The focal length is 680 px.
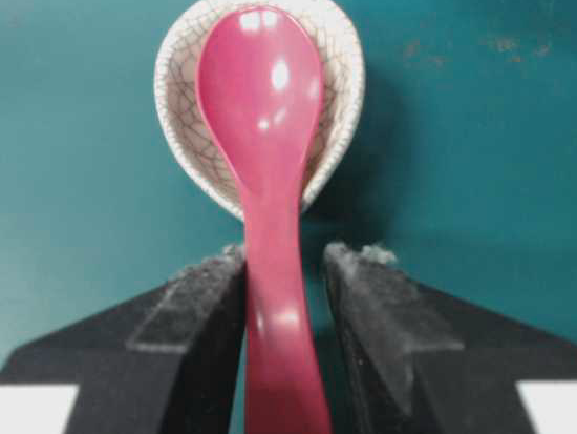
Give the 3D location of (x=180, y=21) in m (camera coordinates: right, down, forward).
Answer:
(-0.030, -0.054, 0.190)

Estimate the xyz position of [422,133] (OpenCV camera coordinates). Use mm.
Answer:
(40, -25, 207)

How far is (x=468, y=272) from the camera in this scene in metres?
0.179

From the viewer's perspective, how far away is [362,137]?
0.209m

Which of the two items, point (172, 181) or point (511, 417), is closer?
point (511, 417)

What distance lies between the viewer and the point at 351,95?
187 millimetres

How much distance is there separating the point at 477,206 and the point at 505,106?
0.038m

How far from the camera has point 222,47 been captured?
0.632 ft

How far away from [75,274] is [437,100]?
0.397ft

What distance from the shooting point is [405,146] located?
8.07 inches

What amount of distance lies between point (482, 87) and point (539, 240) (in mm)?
57

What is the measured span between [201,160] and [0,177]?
0.251 feet

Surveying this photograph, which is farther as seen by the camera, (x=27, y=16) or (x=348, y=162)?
(x=27, y=16)

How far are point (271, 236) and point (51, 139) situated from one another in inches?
3.92

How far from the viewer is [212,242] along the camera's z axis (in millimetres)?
194

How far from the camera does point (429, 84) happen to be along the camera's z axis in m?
0.218

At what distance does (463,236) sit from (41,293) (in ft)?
0.388

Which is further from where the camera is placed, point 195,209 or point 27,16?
point 27,16

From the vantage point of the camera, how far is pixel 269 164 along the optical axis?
178 mm

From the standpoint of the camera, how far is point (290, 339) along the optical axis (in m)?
0.152

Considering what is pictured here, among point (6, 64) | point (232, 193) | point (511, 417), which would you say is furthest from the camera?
point (6, 64)

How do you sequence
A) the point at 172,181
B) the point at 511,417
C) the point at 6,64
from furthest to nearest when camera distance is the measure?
the point at 6,64 > the point at 172,181 > the point at 511,417

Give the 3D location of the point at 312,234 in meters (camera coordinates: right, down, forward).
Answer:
(0.007, 0.005, 0.192)
